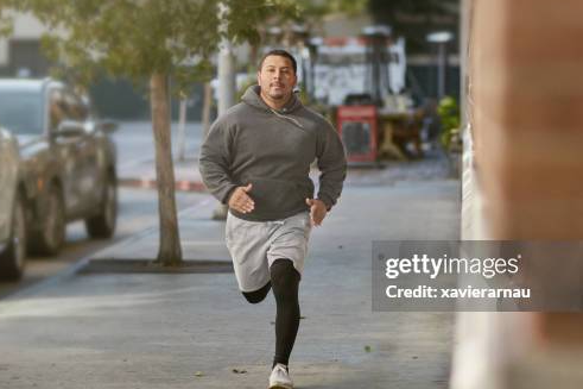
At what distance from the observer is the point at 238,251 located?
23.3ft

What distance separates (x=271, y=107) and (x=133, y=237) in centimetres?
890

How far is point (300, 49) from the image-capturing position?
104ft

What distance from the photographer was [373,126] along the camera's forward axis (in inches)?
1091

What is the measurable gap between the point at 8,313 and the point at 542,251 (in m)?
9.43

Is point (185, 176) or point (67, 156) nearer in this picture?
point (67, 156)

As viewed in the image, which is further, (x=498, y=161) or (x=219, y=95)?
(x=219, y=95)

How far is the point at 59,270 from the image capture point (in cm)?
1350

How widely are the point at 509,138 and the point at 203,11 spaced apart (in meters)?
11.7

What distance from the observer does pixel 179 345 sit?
866 cm

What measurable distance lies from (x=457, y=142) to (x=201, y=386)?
1151cm

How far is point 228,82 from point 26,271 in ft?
13.7

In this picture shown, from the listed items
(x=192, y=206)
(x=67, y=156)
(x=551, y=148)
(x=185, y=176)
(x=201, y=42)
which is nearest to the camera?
(x=551, y=148)

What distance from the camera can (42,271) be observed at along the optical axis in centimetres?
1347

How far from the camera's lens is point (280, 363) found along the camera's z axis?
704cm

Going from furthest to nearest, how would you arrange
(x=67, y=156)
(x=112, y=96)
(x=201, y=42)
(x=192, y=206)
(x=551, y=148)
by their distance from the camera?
(x=112, y=96) > (x=192, y=206) > (x=67, y=156) > (x=201, y=42) > (x=551, y=148)

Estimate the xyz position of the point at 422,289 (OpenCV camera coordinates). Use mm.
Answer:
(137, 100, 1637)

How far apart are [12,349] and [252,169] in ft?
7.85

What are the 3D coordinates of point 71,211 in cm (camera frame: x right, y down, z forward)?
(-211, 16, 1497)

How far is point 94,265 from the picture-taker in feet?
42.0

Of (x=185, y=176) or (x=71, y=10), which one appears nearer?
(x=71, y=10)

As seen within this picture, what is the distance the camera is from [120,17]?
1262 centimetres

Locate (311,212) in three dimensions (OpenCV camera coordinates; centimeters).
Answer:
(9, 8, 700)
